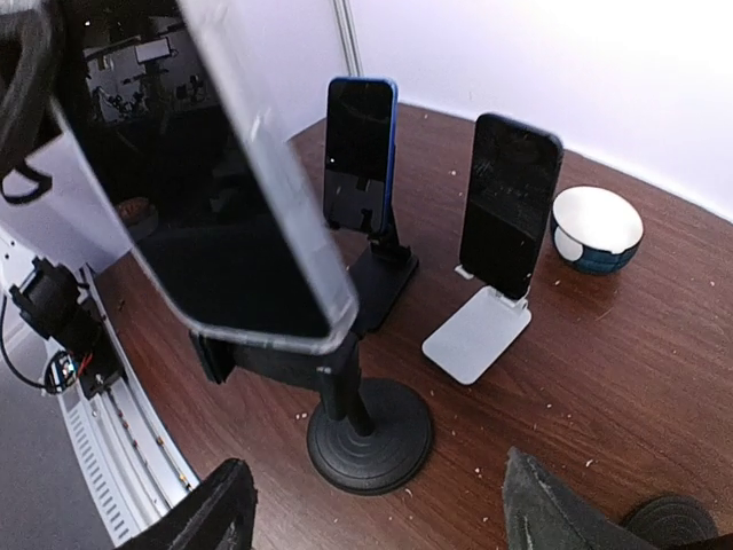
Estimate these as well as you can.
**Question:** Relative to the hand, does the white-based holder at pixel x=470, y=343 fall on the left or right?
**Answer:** I'm going with right.

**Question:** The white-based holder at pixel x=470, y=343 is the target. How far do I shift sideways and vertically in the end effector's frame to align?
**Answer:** It's 95 millimeters right and 127 millimeters down.

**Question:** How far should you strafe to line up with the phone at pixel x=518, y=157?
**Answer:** For the phone at pixel x=518, y=157: 100 millimeters right.

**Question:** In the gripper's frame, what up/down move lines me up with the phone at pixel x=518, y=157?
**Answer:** It's 60 millimeters up.

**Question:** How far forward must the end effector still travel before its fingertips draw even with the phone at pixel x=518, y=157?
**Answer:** 201 millimeters forward.

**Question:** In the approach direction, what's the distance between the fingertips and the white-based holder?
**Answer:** 253 millimeters.

